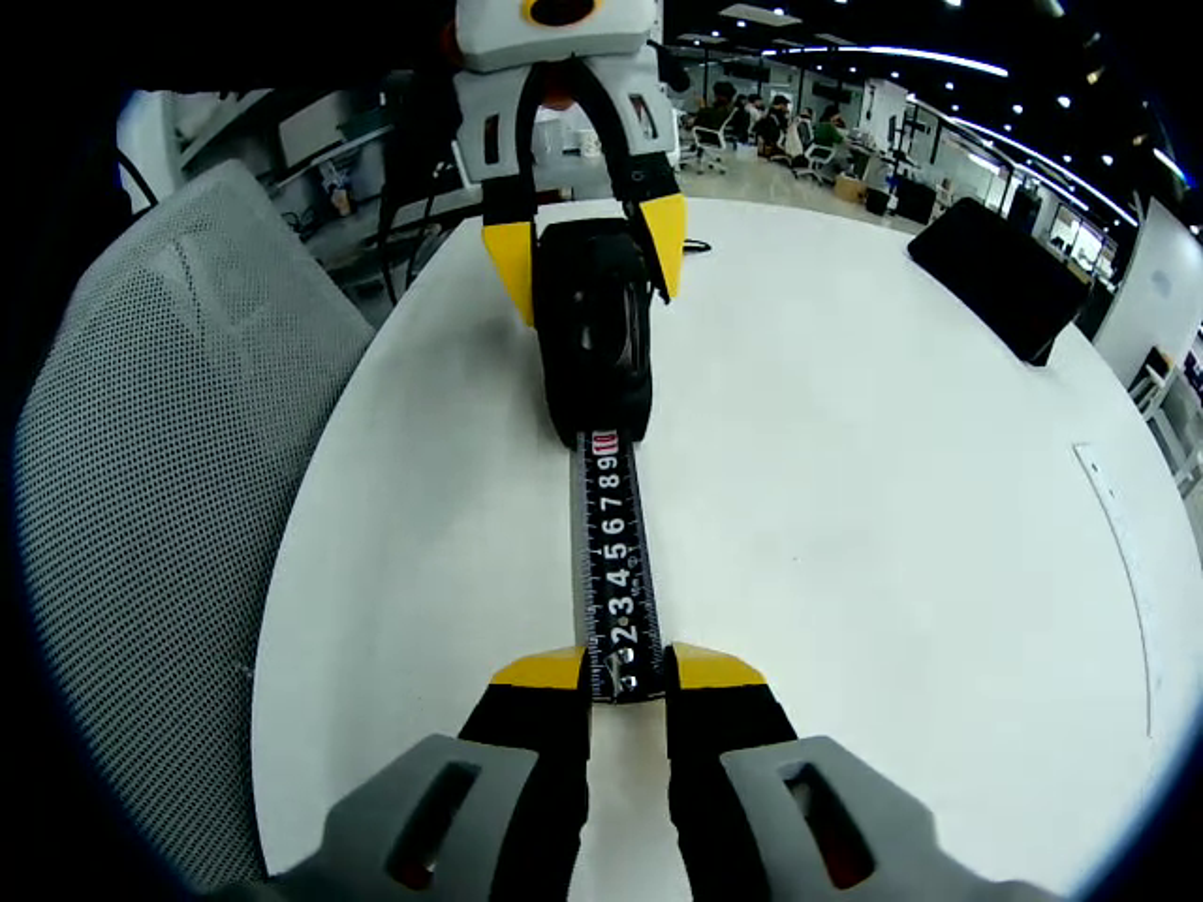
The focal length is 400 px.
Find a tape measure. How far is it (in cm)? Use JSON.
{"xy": [624, 647], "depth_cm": 11.0}
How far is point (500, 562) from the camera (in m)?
0.147
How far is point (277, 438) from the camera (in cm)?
17.5
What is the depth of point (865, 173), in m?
2.949
